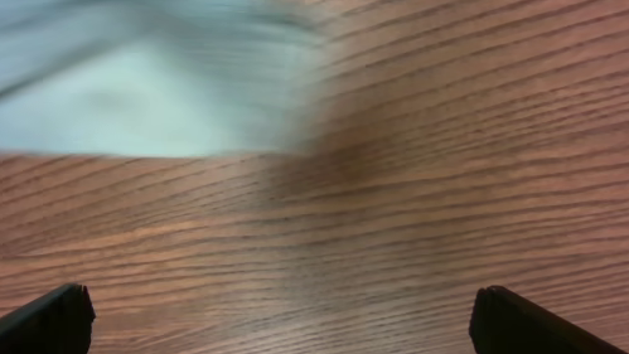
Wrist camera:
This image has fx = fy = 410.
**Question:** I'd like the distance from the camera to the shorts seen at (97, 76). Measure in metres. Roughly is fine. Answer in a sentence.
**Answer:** I'd say 0.23 metres.

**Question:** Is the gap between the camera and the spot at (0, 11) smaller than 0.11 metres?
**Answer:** nope

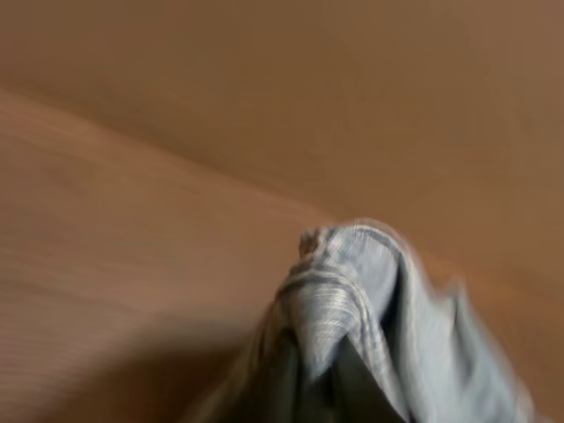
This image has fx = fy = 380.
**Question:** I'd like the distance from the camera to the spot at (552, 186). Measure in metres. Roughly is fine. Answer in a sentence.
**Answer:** I'd say 0.43 metres.

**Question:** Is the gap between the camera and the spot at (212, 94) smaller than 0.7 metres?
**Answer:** yep

